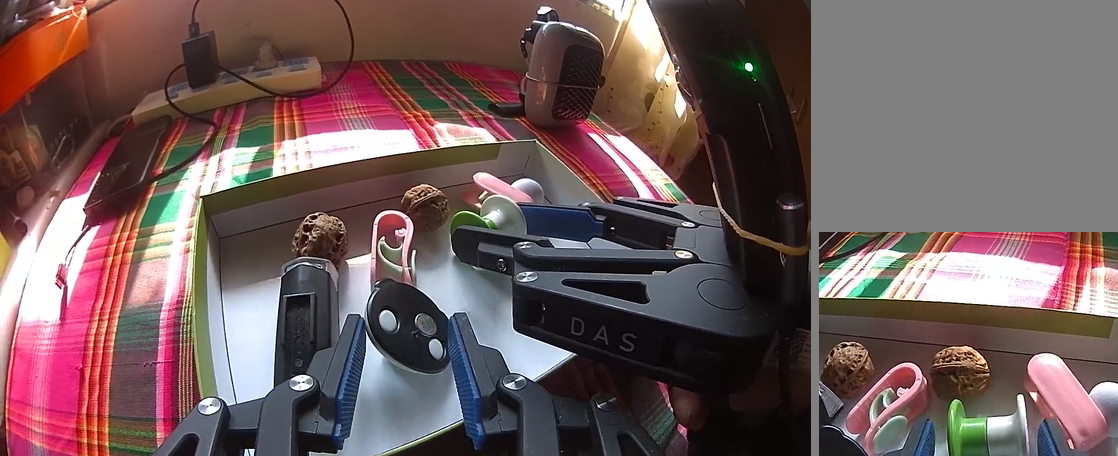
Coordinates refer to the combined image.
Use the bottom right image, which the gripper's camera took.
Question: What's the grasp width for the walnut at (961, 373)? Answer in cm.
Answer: Something like 2.9 cm.

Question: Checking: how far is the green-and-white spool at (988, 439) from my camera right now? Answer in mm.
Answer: Its depth is about 116 mm.

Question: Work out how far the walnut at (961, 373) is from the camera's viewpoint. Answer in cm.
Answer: Roughly 14.1 cm.

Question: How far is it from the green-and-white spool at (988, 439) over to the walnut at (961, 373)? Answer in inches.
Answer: Best guess: 1.5 in.

